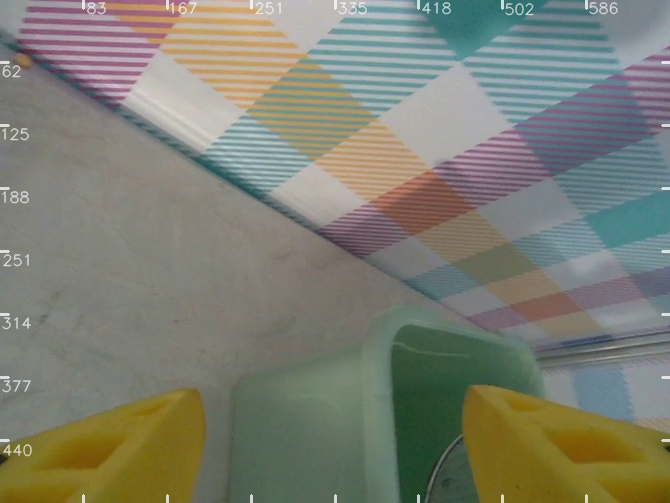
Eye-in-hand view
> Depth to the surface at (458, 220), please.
49.8 cm
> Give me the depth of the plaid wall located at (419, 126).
38.2 cm
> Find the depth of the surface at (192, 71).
35.4 cm
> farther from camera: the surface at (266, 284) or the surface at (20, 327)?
The surface at (266, 284)
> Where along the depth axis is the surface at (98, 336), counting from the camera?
31.1 cm
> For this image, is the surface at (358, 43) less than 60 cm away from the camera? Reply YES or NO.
YES
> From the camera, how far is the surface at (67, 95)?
35.3 cm
